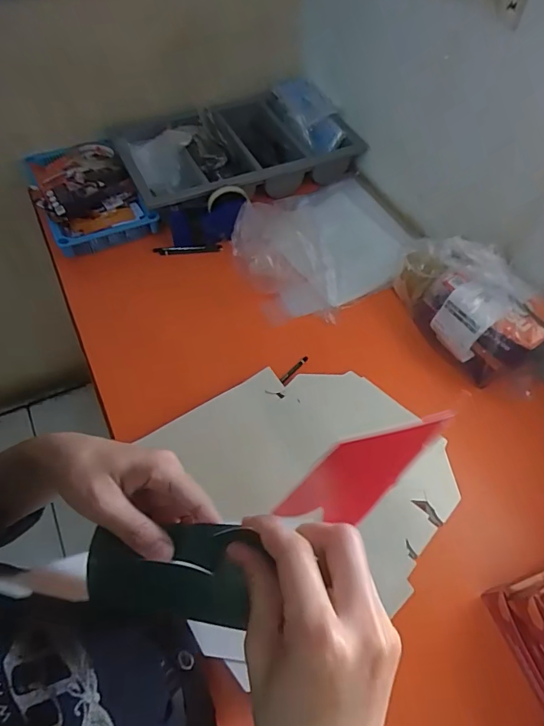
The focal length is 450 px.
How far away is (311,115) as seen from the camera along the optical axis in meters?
1.061

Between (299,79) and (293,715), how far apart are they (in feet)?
4.163

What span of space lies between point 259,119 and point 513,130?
2.241 ft

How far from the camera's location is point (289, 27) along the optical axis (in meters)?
0.984

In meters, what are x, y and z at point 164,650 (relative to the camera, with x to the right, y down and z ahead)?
(-0.103, 0.275, 0.433)

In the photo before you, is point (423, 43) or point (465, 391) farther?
point (423, 43)

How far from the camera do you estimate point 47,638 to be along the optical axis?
28.9 centimetres

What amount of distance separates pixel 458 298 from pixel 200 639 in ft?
1.958

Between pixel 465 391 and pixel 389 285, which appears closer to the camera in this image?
pixel 465 391

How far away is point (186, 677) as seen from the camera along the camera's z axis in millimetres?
452

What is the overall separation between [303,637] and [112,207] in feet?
3.151

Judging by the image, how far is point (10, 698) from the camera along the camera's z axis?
24.5cm

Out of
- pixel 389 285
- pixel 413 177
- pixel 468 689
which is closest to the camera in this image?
pixel 468 689

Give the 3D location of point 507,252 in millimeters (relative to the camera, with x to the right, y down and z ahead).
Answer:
(399, -188, 766)

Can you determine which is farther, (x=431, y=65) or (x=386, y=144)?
(x=386, y=144)

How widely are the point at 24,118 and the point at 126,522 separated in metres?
1.092

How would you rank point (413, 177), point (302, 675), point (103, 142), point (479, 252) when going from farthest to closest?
1. point (413, 177)
2. point (103, 142)
3. point (479, 252)
4. point (302, 675)

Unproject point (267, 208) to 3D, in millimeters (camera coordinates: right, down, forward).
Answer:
(-9, -297, 870)

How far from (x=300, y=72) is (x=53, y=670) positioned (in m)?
1.246

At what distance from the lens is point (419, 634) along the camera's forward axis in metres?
0.660

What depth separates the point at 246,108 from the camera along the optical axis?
3.569 feet

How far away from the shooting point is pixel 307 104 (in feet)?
3.532

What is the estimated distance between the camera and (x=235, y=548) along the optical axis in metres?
0.247
